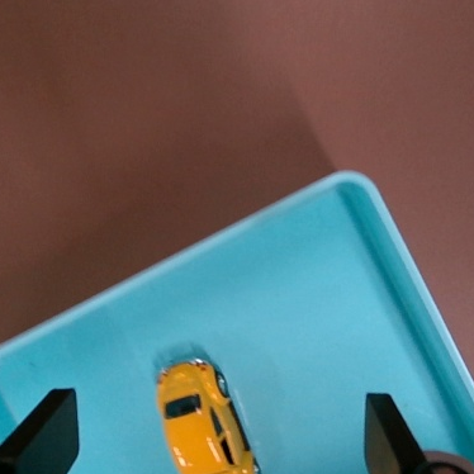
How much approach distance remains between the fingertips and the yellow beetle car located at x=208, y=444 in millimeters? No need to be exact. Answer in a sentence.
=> Moving straight along its axis, the tool tip reaches the level of the yellow beetle car located at x=208, y=444 after 134 millimeters.
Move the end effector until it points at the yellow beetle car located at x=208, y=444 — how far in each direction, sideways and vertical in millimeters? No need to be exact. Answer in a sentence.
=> Lining the jaws up with the yellow beetle car located at x=208, y=444 requires a translation of 19 millimeters to the left and 94 millimeters down.
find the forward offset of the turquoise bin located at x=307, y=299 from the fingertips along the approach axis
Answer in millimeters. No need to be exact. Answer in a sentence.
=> Only counting the approach direction, the turquoise bin located at x=307, y=299 is forward of the fingertip plane by 162 millimeters.
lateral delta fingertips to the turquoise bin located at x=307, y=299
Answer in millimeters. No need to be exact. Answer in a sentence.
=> To be in line with the turquoise bin located at x=307, y=299, the fingertips should slide 45 millimeters to the right.
